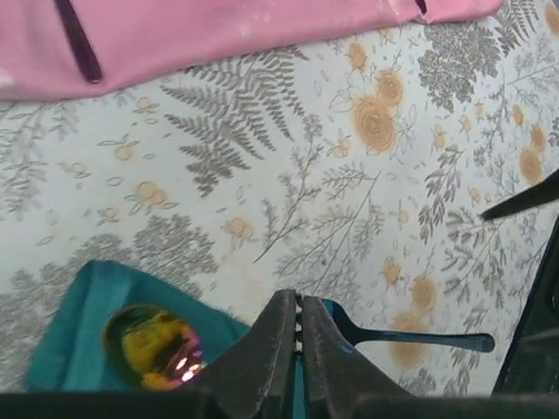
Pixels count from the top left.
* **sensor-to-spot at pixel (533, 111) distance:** 0.544 meters.
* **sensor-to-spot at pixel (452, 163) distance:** 0.449 meters.
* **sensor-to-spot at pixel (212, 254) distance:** 0.308 meters.
